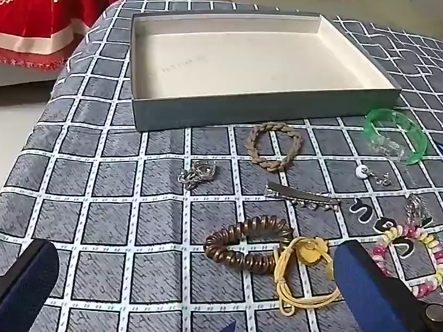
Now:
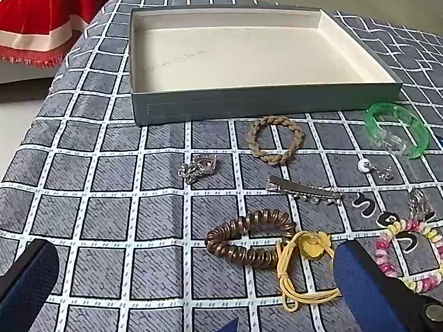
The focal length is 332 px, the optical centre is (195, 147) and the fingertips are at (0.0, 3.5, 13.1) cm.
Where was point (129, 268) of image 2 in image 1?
[129, 273]
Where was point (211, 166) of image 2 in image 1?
[210, 172]
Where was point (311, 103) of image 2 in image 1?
[310, 109]
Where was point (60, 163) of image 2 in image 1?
[61, 168]
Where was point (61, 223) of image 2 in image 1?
[62, 228]
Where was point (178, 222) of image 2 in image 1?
[177, 228]
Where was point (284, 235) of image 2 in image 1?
[281, 240]
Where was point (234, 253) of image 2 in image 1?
[232, 259]
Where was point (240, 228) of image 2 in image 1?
[238, 233]
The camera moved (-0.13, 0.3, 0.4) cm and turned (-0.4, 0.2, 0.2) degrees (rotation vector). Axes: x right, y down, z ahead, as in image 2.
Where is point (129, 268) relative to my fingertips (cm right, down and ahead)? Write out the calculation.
Same point in image 1: (129, 273)
Lens distortion: too large to triangulate
Depth by eye ≈ 20.0 cm
Right of the camera ≈ -4.2 cm
Down from the camera ≈ 7.8 cm
Offset = (right, down, depth) − fingertips = (-4.2, 7.8, 20.0) − (0.0, 3.5, 13.1) = (-4.2, 4.3, 6.9) cm
Would closing now pinch that exact spot? no
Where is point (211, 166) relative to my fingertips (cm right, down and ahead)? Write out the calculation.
Same point in image 1: (210, 172)
Lens distortion: small
Corrected for the turn = (210, 172) rotated by (0.4, -0.2, -0.2) degrees = (209, 170)
Parallax in y = 170 − 166 = 4 px, too small to triangulate
Depth by eye ≈ 26.2 cm
Right of the camera = (x − centre x) × depth / focal length = (211 − 195) × 26.2 / 332 = 1.3 cm
Down from the camera = (y − centre y) × depth / focal length = (166 − 147) × 26.2 / 332 = 1.5 cm
Offset = (right, down, depth) − fingertips = (1.3, 1.5, 26.2) − (0.0, 3.5, 13.1) = (1.3, -2.0, 13.1) cm
Would closing now pinch that exact spot? no
